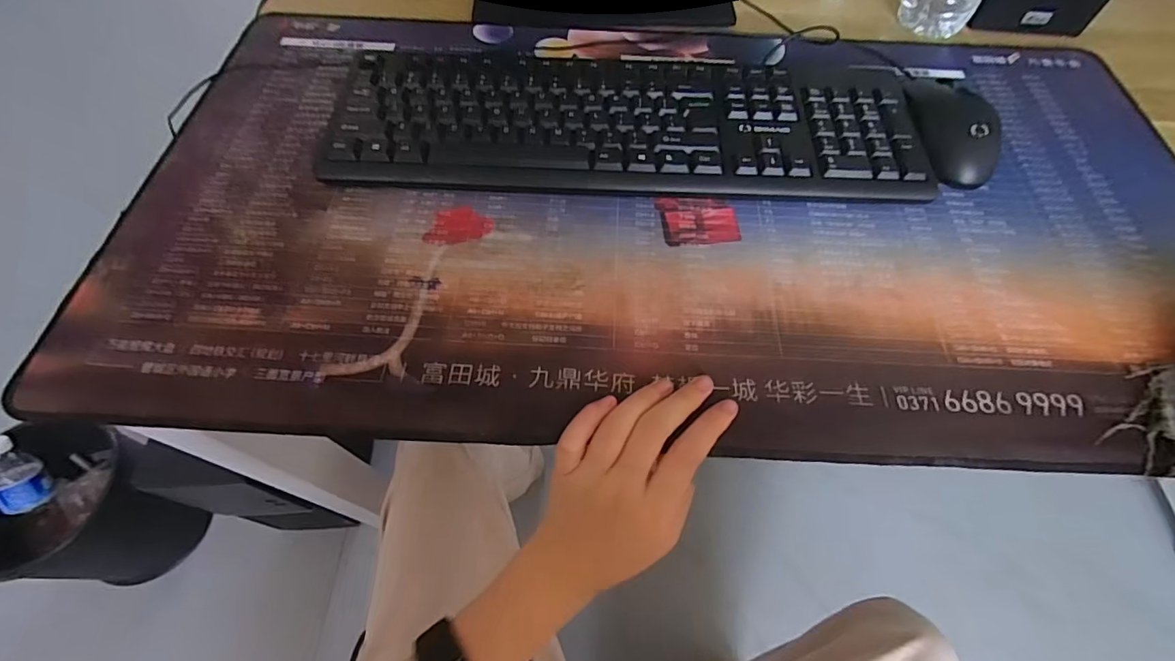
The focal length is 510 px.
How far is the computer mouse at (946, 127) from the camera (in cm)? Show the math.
Opposite edges: (926, 79), (970, 189)
Real span ≈ 9.1 cm
Span in the image = √((970 − 926)² + (189 − 79)²) = 118 px
Depth = focal length × real span ÷ span in the image = 510 × 9.1 ÷ 118 = 39.3 cm
